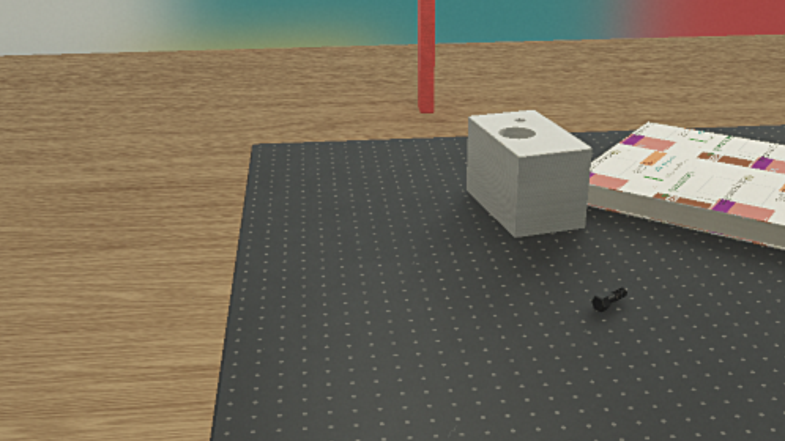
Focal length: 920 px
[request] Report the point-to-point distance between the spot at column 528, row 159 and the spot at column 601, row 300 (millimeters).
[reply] 123
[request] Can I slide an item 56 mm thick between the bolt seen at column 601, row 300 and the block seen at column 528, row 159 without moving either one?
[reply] Yes.
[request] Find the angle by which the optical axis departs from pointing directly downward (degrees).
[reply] 67
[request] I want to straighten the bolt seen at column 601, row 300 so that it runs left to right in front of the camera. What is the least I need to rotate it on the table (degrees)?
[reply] 38
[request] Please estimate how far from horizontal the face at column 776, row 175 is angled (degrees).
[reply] 0
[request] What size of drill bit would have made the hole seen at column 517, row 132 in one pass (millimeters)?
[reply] 27
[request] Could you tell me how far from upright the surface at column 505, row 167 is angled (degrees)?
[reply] 0
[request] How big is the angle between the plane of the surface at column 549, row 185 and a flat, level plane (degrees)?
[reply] 90
